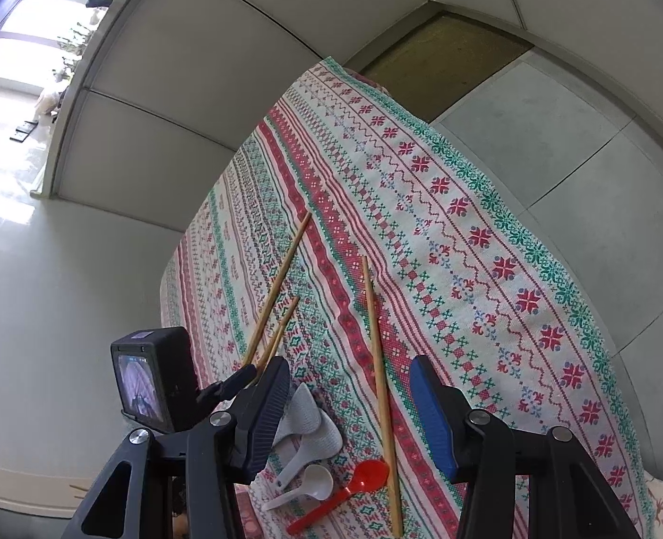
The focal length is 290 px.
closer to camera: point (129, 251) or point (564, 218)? Point (564, 218) is nearer the lens.
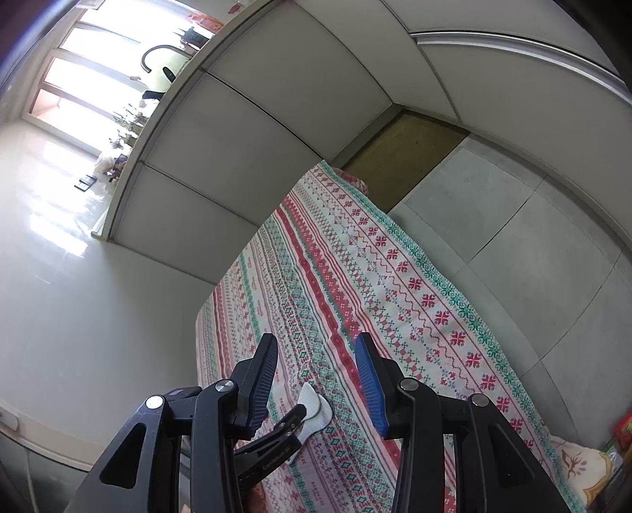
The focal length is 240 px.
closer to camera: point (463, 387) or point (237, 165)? Point (463, 387) is nearer the lens.
